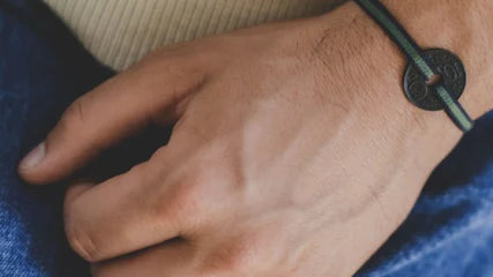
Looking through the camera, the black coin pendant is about 39.7 centimetres away.
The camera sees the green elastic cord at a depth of 39.5 centimetres.
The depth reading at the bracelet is 39.6 centimetres.
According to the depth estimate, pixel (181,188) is 37.7 centimetres from the camera.
